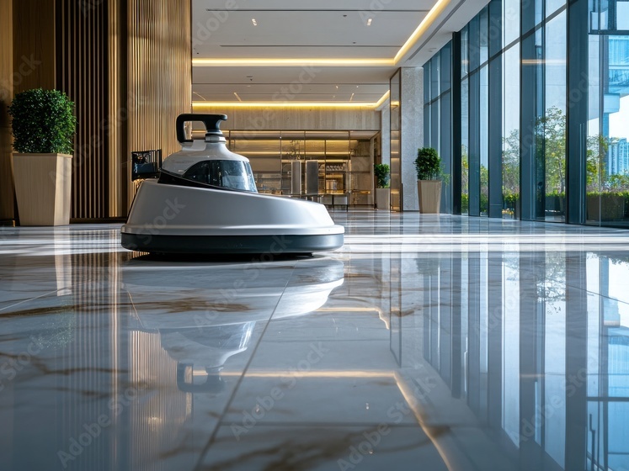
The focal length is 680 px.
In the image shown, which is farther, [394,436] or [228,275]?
[228,275]

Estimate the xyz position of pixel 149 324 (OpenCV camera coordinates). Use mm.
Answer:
(-446, 240, 1834)

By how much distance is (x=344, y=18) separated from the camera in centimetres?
1596

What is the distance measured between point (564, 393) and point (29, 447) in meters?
0.85

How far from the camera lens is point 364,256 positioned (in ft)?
14.7

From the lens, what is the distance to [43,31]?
10.1 meters

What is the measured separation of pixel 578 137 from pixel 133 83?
23.6 feet

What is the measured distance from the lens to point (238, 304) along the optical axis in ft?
7.36

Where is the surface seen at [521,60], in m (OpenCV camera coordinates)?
(4.06, -3.42, 13.23)

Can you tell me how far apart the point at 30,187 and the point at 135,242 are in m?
5.95

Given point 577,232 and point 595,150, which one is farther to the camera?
point 595,150

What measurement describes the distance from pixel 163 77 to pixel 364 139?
18.8 metres

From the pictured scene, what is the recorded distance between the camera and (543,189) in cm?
1230

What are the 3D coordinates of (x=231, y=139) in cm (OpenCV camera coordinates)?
(-362, -419, 2945)

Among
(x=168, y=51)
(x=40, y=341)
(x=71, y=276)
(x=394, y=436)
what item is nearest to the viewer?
(x=394, y=436)

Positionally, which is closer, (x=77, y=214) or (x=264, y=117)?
(x=77, y=214)

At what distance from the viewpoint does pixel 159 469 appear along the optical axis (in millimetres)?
833

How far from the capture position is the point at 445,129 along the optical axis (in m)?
19.2

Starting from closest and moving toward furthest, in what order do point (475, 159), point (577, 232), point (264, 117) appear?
point (577, 232) → point (475, 159) → point (264, 117)

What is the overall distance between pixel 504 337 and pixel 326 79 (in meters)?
21.9

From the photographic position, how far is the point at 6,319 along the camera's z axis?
1.93m

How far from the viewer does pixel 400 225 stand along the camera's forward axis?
1048 cm

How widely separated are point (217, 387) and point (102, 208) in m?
10.1
